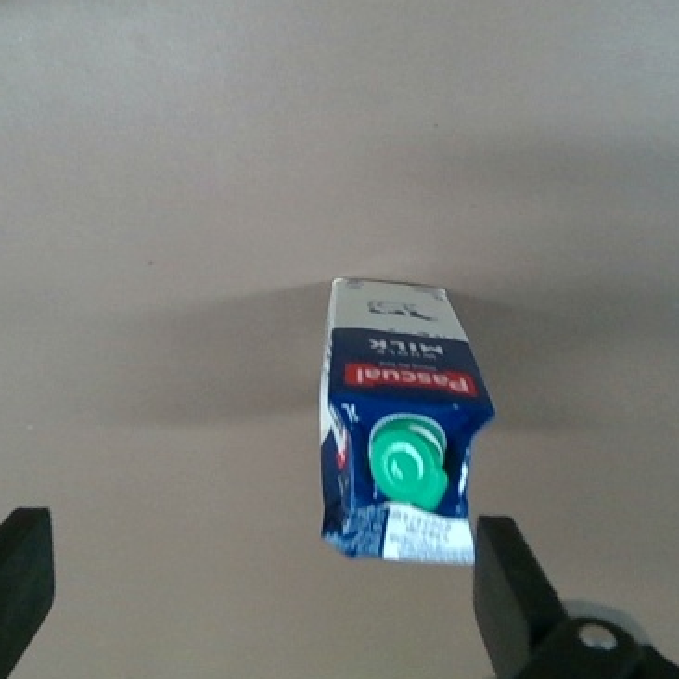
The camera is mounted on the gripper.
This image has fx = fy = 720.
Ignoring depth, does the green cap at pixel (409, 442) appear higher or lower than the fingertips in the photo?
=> The green cap at pixel (409, 442) is higher in the photo.
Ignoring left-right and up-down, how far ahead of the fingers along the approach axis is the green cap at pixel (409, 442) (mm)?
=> Projected onto the approach axis, the distance from the fingertips to the green cap at pixel (409, 442) comes to 127 mm.
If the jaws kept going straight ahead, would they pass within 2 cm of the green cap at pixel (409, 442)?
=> No.
